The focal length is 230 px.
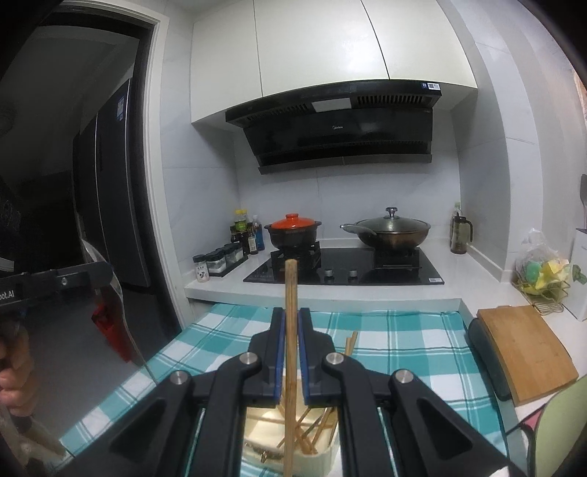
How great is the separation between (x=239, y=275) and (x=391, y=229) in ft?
2.061

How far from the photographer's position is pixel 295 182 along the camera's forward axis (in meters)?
1.175

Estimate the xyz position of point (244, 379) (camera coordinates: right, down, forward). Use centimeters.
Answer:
(-1.6, 4.3, 6.8)

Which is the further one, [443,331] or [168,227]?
[168,227]

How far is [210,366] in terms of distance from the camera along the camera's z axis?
0.496 metres

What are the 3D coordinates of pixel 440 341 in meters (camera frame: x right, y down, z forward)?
(0.388, 0.225, 0.452)

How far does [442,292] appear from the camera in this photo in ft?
1.903

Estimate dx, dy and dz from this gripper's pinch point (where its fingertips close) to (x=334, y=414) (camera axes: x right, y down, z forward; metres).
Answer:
(0.067, 0.207, 0.147)

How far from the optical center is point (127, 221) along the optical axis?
821 millimetres

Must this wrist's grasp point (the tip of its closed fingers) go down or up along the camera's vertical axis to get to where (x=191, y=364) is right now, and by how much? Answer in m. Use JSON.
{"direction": "down", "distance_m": 0.253}

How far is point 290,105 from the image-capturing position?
73.6cm

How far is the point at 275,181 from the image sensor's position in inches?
47.52

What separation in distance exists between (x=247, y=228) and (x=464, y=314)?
42.28 inches

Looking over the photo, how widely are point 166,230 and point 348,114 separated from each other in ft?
2.905

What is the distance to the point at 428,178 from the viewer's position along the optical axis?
3.074 ft

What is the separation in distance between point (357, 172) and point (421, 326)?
0.809m

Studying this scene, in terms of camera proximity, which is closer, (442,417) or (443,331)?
(442,417)

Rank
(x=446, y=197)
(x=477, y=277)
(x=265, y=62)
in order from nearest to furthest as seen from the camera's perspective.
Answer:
1. (x=477, y=277)
2. (x=265, y=62)
3. (x=446, y=197)

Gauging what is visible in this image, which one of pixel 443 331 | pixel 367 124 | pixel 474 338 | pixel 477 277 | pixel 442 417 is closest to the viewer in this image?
pixel 442 417

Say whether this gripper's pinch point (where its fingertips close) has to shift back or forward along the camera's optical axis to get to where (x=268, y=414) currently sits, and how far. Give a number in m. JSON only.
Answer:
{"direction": "forward", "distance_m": 0.211}

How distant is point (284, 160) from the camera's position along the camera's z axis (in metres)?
1.055

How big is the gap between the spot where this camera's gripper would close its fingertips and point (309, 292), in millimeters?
602

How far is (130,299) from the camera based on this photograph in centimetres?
99.1

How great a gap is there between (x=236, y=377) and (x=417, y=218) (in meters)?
1.190

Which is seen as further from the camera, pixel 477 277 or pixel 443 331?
pixel 477 277

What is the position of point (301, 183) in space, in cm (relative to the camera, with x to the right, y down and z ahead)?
(6.4, -37.8, 116.5)

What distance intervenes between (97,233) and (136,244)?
1.729 ft
